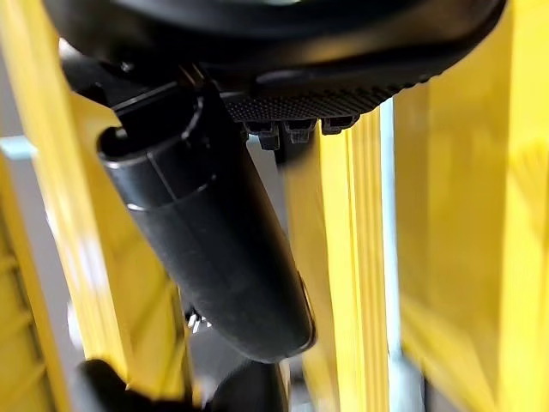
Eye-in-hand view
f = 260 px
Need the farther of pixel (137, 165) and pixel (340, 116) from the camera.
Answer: pixel (340, 116)
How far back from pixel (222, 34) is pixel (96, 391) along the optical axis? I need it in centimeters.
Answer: 7.5 cm
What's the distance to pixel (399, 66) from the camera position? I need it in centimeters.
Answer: 5.4 cm
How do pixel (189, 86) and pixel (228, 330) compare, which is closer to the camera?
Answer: pixel (189, 86)
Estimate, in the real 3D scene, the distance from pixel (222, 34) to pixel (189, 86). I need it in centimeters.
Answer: 1.4 cm
